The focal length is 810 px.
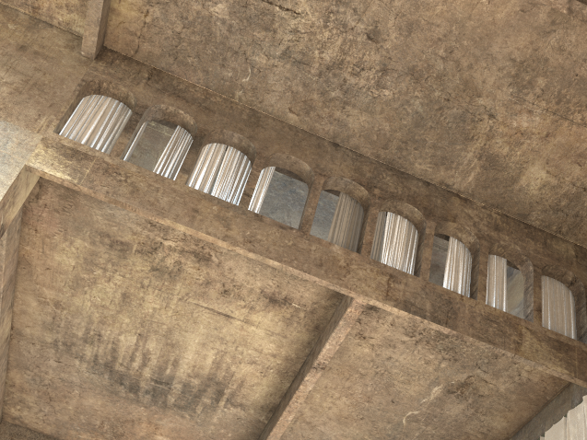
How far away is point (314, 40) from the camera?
11.4 meters

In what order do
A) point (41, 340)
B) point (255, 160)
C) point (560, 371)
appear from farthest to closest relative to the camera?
point (41, 340) → point (255, 160) → point (560, 371)

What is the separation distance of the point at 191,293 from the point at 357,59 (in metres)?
4.02

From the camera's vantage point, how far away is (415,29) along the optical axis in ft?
36.0

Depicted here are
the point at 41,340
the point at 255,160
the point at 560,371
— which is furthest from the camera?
the point at 41,340

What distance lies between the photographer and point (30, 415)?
15004 millimetres

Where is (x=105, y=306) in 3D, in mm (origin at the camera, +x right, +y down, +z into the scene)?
(-2881, 1322, 12430)

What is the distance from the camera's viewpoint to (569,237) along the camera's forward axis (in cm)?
1264

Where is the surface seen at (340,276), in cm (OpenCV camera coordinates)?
(61, 73, 1047)

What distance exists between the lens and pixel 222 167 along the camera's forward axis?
11.7 meters

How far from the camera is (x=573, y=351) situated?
10970 millimetres

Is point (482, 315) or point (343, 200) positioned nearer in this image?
point (482, 315)

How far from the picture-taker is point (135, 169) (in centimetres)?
1057

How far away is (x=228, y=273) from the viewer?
37.5 ft

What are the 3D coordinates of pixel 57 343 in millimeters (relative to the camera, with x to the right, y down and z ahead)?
(-3894, 2042, 13316)

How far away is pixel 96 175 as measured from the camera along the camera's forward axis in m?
10.3

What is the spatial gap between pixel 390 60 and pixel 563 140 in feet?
8.86

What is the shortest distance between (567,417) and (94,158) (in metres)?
7.21

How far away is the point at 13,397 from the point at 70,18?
6922mm

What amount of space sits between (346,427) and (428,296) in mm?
3697

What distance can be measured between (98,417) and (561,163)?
29.9 ft

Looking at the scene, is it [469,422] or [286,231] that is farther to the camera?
[469,422]

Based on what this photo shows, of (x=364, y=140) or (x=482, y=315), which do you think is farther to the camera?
(x=364, y=140)
